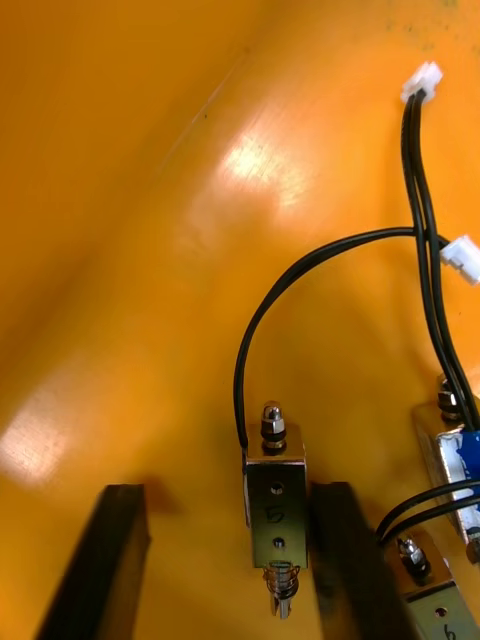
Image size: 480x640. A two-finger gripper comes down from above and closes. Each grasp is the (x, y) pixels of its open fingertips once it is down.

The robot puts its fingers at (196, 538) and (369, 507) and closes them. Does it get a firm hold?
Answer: Yes

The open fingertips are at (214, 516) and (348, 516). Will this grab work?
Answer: Yes

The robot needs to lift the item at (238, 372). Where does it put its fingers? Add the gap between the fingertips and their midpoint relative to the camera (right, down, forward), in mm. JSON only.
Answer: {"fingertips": [[204, 488], [349, 473]], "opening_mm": 38, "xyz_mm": [12, 44, 101]}

